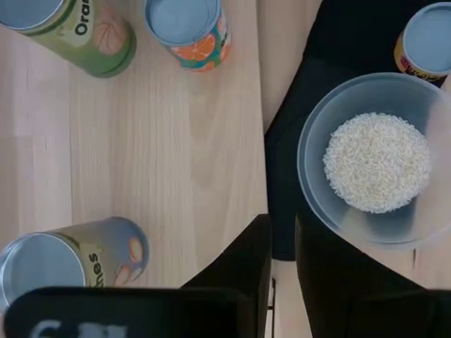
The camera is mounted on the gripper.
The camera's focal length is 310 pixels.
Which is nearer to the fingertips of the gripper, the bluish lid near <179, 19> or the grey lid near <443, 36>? the bluish lid
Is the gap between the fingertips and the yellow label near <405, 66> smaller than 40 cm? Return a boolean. true
